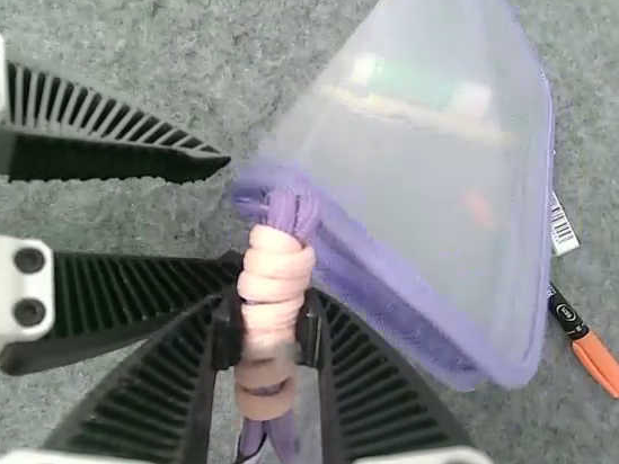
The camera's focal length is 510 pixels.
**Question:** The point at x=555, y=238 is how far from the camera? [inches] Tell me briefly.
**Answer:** The range from the camera to the point at x=555, y=238 is 11.3 inches.

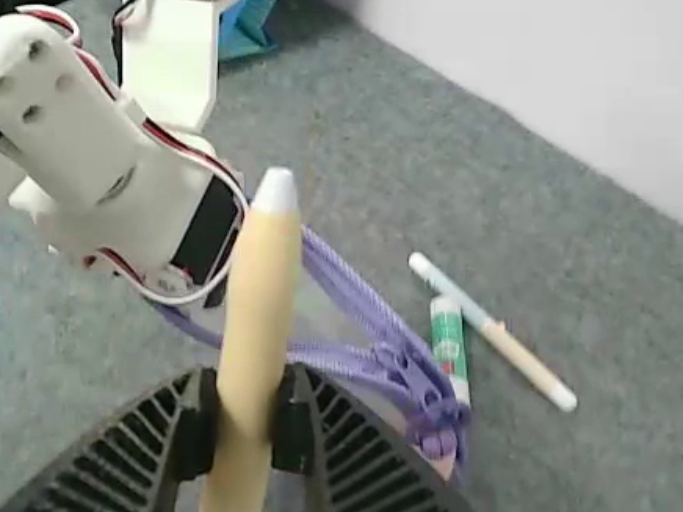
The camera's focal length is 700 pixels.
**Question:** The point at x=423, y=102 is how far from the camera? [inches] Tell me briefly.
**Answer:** The range from the camera to the point at x=423, y=102 is 24.0 inches.

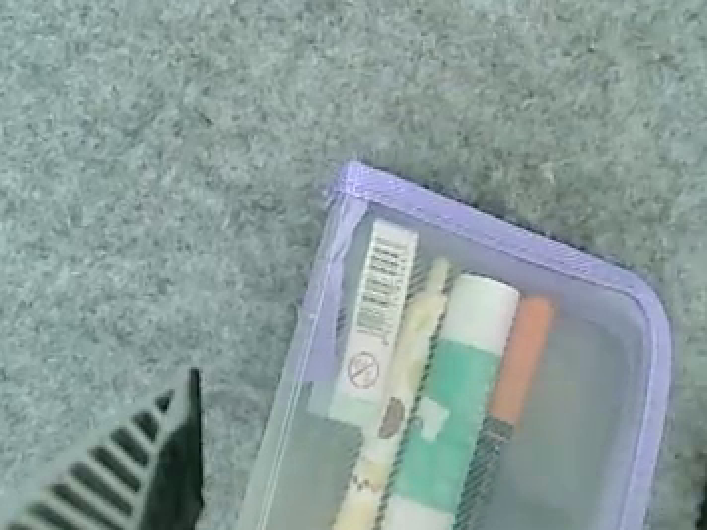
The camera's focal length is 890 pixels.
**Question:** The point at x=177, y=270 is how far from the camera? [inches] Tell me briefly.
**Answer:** The range from the camera to the point at x=177, y=270 is 10.0 inches.

